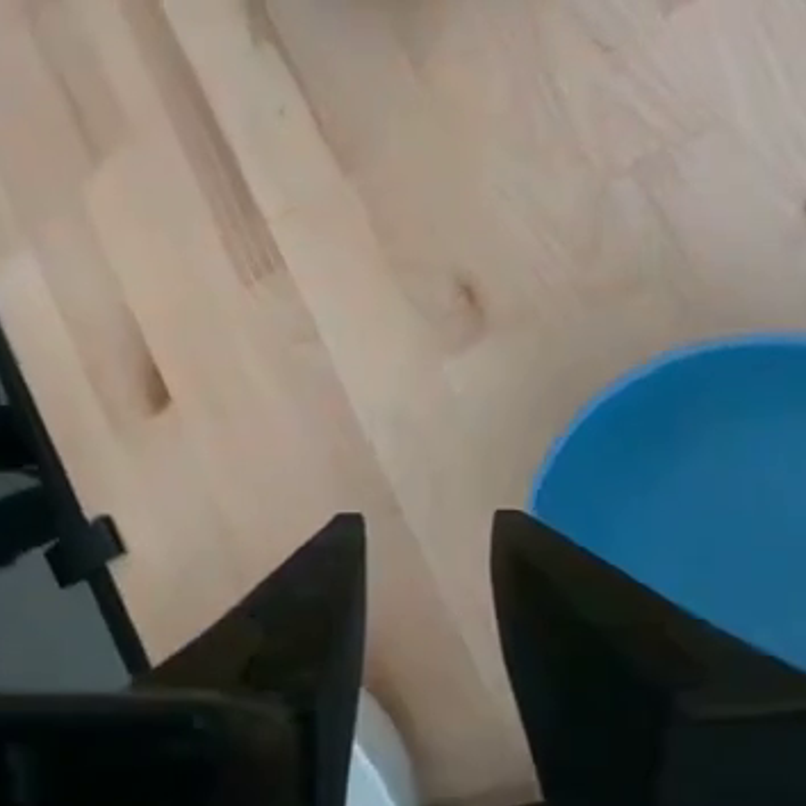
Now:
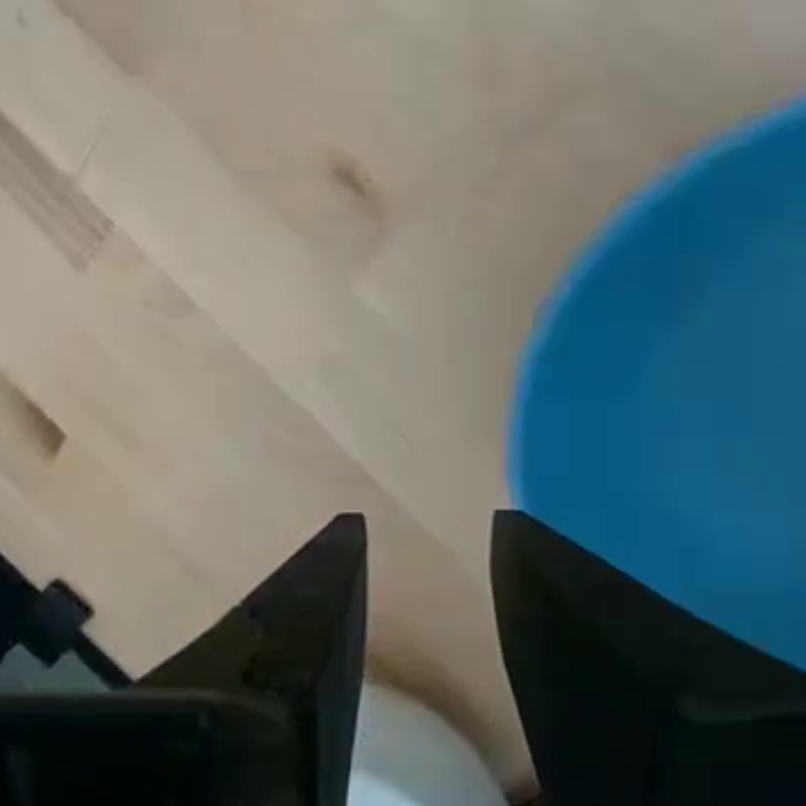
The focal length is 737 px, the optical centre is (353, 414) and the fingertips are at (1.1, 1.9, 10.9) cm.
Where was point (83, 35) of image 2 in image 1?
[318, 135]
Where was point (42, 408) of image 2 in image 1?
[161, 374]
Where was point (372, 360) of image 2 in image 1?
[435, 423]
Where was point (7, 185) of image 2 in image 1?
[215, 207]
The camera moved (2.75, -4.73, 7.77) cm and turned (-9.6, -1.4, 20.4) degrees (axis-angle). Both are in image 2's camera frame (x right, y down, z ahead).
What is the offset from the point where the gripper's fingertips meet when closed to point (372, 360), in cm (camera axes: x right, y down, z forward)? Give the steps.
In image 1: (435, 423)
Lens distortion: small
Without the rotation = (435, 423) rotated by (9.6, 1.4, -20.4) degrees = (430, 268)
Disparity in y = 268 - 360 = -92 px
Pixels from centre = 268 - 414 = -146 px
Depth = (focal length * move down - pixels from centre * move ahead) / disparity = (737 * (-4.73) - (-146) * 7.77) / (-92) = (-3486.01 - (-1134.42)) / (-92) = -2351.59 / (-92) = 25.6 cm
Right of the camera = (x - centre x) * depth / focal length = (372 - 353) * 25.6 / 737 = 0.7 cm
Down from the camera = (y - centre y) * depth / focal length = (360 - 414) * 25.6 / 737 = -1.9 cm
From the fingertips = (right, down, depth) - fingertips = (0.7, -1.9, 25.6) - (1.1, 1.9, 10.9) = (-0.4, -3.8, 14.7) cm
Between the fingers? no
